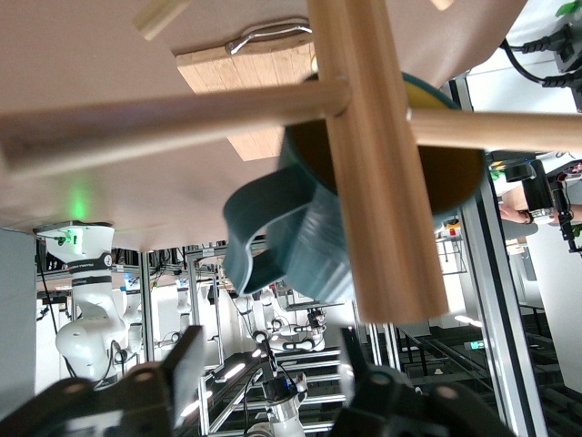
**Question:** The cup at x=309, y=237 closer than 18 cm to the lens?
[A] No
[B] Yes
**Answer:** B

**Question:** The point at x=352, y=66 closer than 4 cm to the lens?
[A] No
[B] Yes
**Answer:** A

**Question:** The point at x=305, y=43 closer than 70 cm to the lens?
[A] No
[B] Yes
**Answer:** B

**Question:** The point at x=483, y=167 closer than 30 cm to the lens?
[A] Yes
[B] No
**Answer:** A

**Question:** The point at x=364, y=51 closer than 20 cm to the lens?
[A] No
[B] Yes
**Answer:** B

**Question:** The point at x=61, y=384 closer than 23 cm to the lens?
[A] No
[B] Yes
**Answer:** B

